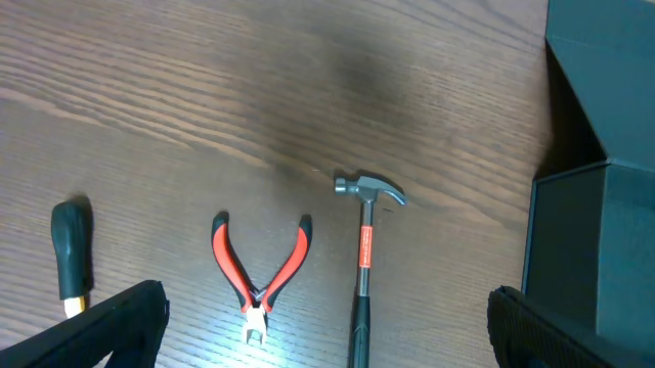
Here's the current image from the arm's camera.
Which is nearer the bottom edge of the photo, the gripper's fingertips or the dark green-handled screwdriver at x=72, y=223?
the gripper's fingertips

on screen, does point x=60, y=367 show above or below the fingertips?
below

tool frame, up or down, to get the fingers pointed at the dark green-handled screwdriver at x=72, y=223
down

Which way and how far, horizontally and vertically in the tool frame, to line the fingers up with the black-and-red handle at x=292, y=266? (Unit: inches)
left by 1.2in, down by 4.4in

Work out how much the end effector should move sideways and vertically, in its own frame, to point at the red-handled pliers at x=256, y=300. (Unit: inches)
left by 2.4in, down by 5.3in

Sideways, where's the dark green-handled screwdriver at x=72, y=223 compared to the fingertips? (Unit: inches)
left by 8.1in

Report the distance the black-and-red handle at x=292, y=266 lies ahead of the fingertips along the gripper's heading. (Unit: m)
about 0.149m

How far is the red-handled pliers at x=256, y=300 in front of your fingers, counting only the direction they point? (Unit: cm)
about 13.5cm

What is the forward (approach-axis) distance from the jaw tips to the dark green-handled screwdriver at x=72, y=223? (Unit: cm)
about 15.1cm

